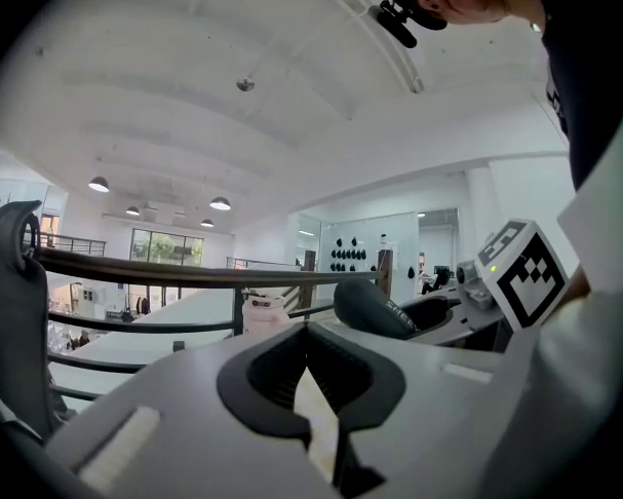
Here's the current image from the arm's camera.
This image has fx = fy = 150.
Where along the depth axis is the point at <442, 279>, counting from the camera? About 433.5 cm from the camera.
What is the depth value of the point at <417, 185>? It's about 267.7 cm away.
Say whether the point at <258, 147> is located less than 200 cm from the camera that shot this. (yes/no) no
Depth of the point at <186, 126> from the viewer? 230.3 cm from the camera.
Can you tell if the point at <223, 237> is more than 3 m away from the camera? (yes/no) yes
